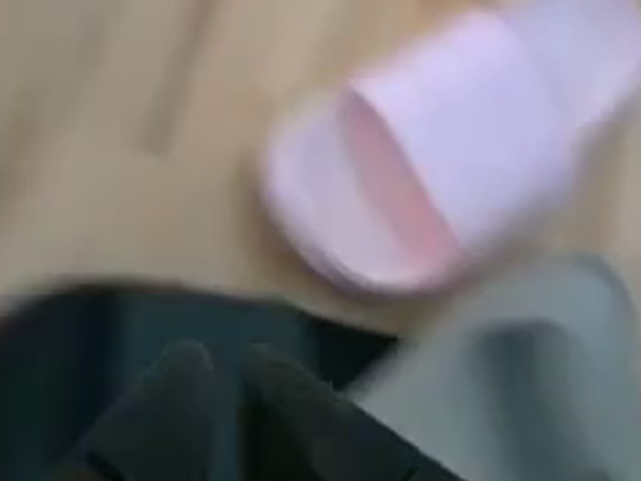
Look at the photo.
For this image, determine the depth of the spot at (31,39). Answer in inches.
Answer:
13.2 in, roughly.
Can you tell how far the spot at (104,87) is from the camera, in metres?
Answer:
Maybe 0.351 m.
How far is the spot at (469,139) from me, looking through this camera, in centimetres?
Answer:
Roughly 38.4 cm.
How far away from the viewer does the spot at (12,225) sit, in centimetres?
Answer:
Roughly 32.0 cm.
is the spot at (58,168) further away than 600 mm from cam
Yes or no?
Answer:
No.
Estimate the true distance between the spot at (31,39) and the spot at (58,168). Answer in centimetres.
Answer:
It comes to 5.4 cm.
